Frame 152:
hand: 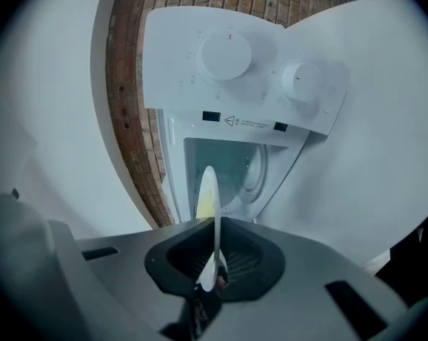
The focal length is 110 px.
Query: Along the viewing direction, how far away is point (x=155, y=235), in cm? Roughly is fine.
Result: It's 7 centimetres away.
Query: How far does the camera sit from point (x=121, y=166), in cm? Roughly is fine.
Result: Maybe 57 centimetres.
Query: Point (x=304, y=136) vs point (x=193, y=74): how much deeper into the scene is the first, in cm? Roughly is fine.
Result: 8 centimetres farther.
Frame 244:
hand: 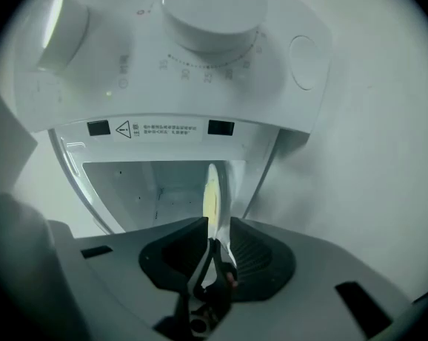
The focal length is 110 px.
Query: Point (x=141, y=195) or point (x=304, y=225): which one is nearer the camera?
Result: The closer one is point (x=304, y=225).
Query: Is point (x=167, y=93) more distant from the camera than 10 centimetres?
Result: Nope.
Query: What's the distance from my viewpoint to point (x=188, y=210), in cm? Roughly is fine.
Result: 39 centimetres.
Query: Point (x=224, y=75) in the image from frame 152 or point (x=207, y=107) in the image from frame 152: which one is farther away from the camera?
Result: Point (x=207, y=107) in the image from frame 152.
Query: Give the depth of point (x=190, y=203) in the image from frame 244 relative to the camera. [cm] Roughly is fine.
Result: About 41 centimetres.
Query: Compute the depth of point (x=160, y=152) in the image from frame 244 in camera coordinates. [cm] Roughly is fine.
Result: Point (x=160, y=152) in the image from frame 244 sits about 9 centimetres away.
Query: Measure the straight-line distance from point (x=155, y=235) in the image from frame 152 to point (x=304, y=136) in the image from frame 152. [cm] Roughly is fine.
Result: That's roughly 23 centimetres.
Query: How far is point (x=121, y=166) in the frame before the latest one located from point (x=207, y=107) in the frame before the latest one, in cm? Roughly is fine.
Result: ~73 centimetres
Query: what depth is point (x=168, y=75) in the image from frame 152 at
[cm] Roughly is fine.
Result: Maybe 7 centimetres.
